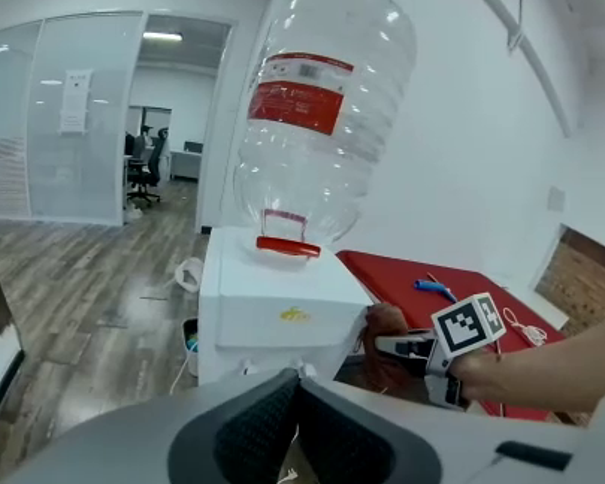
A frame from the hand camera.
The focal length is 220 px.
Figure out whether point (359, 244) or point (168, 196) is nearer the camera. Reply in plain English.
point (359, 244)
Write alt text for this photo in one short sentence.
A large clear water bottle sits upside down on a white dispenser beside a red surface, with a gripper in the foreground.
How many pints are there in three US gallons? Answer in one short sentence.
There are 24 US pints in three US gallons.
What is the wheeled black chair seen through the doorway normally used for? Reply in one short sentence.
It is normally used for sitting at a desk.
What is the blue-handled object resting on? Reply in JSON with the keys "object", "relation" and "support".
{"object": "blue-handled object", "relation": "on", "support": "red surface"}
